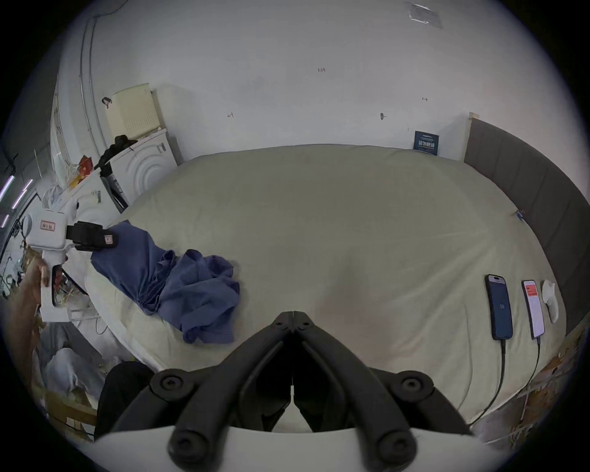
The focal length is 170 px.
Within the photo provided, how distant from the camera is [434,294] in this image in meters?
0.232

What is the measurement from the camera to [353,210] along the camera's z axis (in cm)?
42.1

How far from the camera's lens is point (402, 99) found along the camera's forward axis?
2.165ft

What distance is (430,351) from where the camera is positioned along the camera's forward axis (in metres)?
0.170

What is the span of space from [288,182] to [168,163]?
1.209 meters

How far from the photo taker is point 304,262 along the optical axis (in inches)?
12.82

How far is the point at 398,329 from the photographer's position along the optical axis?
0.210 m

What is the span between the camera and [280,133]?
39.41 inches

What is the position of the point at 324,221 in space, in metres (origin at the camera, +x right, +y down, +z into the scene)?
(0.068, -0.035, 0.403)

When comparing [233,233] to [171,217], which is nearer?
[233,233]

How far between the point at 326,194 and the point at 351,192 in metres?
0.074

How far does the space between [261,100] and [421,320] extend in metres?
1.248

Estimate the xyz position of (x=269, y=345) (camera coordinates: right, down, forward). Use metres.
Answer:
(-0.012, 0.051, 0.070)

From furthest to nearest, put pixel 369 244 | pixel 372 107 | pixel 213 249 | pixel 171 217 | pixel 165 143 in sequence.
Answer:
pixel 165 143, pixel 372 107, pixel 171 217, pixel 213 249, pixel 369 244

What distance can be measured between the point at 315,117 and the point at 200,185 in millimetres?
753

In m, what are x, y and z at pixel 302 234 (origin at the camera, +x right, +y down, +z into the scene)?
(0.016, -0.005, 0.380)

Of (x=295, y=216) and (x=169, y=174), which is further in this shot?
(x=169, y=174)

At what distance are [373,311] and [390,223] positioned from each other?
22.1 cm

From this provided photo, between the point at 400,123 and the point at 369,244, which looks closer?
the point at 369,244

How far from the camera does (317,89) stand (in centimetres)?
76.4

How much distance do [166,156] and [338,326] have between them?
1.590m

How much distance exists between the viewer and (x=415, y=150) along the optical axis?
815 millimetres

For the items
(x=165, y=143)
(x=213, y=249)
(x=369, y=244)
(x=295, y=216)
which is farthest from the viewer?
(x=165, y=143)
